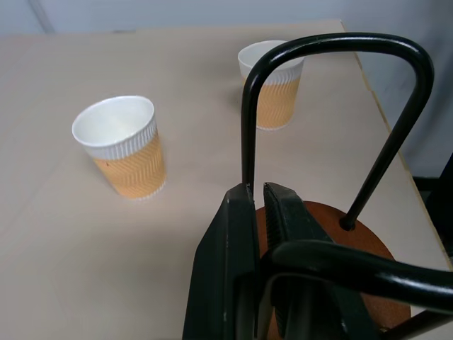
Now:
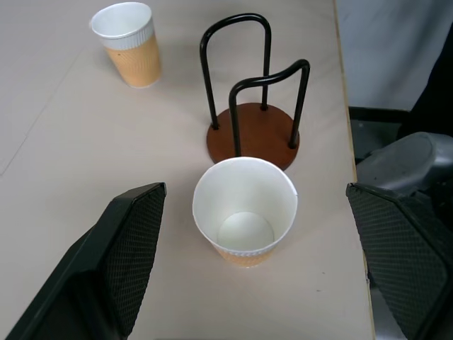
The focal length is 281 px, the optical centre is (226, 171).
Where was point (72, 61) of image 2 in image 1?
[56, 164]
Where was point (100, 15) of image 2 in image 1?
[86, 115]
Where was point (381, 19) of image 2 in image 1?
[395, 90]
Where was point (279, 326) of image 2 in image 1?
out of view
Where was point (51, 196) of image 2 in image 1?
out of view
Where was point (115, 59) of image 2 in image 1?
[103, 170]
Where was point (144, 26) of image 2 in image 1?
[143, 128]
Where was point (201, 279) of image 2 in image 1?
out of view
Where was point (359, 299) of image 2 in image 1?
out of view
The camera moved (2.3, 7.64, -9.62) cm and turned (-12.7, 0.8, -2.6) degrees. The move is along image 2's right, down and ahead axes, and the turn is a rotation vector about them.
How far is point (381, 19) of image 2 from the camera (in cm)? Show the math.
In image 1: (395, 90)
Lens distortion: small
With the camera's turn undone = (395, 90) rotated by (12.7, -0.8, 2.6) degrees = (410, 27)
Parallax in x = 410 - 381 = 29 px
Pixels from centre = 410 - 226 = 184 px
Depth = (focal length * move right - pixels from centre * move ahead) / parallax = (281 * 2.3 - 184 * (-9.62)) / 29 = (646.3 - (-1770.08)) / 29 = 2416.38 / 29 = 83.3 cm
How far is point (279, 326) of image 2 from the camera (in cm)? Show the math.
In image 1: out of view, so can't triangulate
Depth by eye: about 23.2 cm
